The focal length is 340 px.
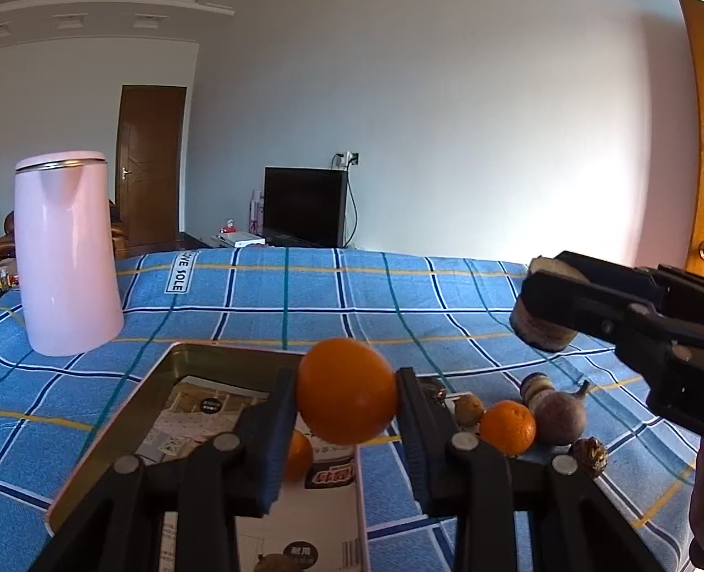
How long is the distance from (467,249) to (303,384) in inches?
56.72

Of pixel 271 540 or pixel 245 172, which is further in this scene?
pixel 245 172

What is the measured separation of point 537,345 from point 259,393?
0.224 m

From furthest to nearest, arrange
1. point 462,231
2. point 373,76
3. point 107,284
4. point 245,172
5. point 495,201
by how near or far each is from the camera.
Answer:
point 245,172 → point 373,76 → point 462,231 → point 495,201 → point 107,284

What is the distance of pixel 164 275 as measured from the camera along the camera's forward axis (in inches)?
17.25

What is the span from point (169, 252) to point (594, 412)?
1.960 ft

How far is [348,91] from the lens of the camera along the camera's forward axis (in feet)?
5.748

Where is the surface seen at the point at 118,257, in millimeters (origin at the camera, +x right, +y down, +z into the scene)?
(-2144, -275, 2579)

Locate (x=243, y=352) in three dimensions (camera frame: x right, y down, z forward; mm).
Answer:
(-87, 53, 260)

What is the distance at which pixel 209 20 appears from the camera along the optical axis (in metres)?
2.720

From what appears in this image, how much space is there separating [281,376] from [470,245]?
1432mm

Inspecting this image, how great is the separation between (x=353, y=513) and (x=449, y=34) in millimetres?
1757

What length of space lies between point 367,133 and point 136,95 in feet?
11.094

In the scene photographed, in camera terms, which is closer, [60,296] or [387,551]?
[387,551]

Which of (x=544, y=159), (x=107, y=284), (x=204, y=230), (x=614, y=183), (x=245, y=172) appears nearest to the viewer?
(x=107, y=284)

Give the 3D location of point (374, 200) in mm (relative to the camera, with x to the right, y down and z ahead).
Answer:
(122, -452, 1767)

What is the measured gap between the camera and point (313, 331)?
40.2 centimetres

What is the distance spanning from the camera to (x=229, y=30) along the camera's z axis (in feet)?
8.885

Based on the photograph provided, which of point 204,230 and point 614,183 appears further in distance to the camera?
point 204,230

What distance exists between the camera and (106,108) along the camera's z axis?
2810mm

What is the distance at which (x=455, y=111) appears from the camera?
4.368 ft

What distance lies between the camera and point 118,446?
15.5cm

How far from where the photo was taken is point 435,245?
1.547 metres
